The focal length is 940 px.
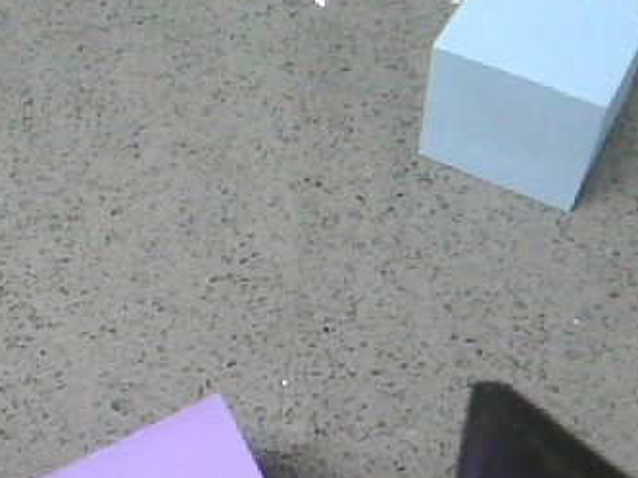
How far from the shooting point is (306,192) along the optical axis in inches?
14.56

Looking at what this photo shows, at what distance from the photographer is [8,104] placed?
0.394m

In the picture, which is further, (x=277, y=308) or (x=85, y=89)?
(x=85, y=89)

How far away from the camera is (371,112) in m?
0.392

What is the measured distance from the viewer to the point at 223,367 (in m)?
0.330

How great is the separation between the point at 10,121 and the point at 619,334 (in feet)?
0.820

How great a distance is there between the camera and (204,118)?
389 mm

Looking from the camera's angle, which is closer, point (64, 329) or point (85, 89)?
point (64, 329)

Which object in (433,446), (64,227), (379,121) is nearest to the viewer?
(433,446)

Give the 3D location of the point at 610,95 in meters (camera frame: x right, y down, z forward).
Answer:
(0.092, -0.046, 0.317)

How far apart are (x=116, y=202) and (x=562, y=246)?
16.7cm

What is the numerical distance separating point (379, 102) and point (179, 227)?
0.327ft

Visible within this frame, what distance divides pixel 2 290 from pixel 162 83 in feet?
0.375

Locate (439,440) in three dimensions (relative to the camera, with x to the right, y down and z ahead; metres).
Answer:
(0.038, 0.065, 0.318)

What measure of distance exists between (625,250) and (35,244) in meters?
0.217

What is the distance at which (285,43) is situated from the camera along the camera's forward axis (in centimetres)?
41.2

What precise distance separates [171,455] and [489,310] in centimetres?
13.9

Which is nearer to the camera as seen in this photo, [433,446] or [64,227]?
[433,446]

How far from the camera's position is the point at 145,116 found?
39.0 cm

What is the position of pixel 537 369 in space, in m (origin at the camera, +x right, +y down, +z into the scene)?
(0.072, 0.043, 0.332)

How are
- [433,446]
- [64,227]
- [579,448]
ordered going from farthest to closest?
1. [64,227]
2. [433,446]
3. [579,448]

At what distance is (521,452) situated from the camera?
102 mm

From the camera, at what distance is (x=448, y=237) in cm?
36.0
